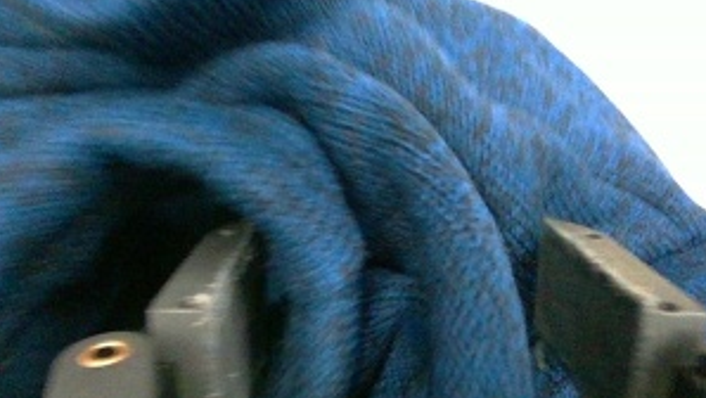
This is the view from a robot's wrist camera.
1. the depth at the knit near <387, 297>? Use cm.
9.1 centimeters
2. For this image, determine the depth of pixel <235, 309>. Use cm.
7.9 centimeters
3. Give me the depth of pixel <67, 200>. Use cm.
8.9 centimeters
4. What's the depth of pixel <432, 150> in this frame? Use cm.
8.9 centimeters
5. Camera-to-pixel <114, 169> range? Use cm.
9.1 centimeters
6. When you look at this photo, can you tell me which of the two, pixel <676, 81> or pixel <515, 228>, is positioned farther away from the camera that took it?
pixel <676, 81>
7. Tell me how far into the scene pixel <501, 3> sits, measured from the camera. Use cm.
18.0 centimeters
